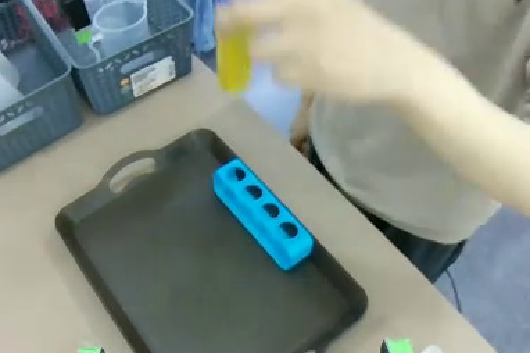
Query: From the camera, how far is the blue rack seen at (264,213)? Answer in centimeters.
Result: I'd estimate 67.1 centimeters.
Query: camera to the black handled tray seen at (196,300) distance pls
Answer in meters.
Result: Roughly 0.670 meters from the viewpoint.
